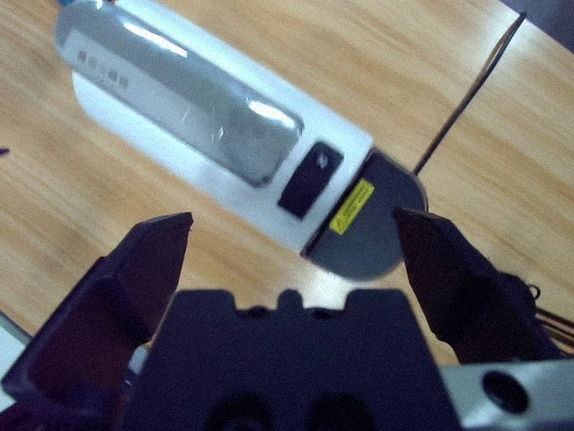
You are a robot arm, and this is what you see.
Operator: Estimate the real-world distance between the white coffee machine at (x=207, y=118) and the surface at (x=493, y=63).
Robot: Around 399mm.
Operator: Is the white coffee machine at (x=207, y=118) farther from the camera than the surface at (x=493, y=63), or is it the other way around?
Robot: The surface at (x=493, y=63) is the farther one.
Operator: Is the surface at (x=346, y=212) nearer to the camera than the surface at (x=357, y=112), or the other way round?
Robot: I'd say the surface at (x=346, y=212).
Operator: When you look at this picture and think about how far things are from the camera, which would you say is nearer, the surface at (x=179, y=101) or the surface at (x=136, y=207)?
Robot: The surface at (x=179, y=101), I think.
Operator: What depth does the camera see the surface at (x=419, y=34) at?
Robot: The camera is 352mm from the surface at (x=419, y=34).
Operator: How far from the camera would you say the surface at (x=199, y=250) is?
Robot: That's 390mm.
